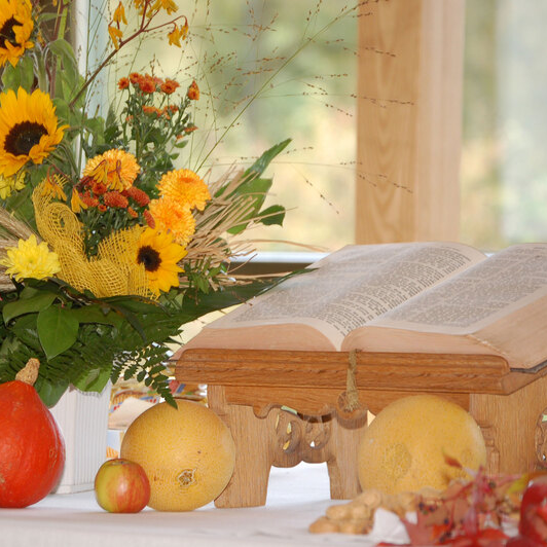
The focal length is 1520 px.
Question: Which one's further back, the white vase or the yellow melon at (418, 445)?
Answer: The white vase

Question: The point at (510, 307) is how far from the point at (59, 196)? No need to be exact.
Answer: 0.5 m

Question: What's the depth of the point at (59, 196) in this frame? No need to be exact.
Answer: 1.7 m

Question: I want to know how far the wooden book stand is from the camera. No need to be exact.
Answer: 1.6 m

Question: Is the point at (314, 364) nearer than 0.7 m to the camera or not? (yes/no)
Answer: No

Question: What distance separates the book page at (353, 286) from the camera? No need to be exact.
Answer: 1.8 m

Question: Could you estimate how far the point at (310, 328) is from the camera? No need to be exact.
Answer: 1.7 m

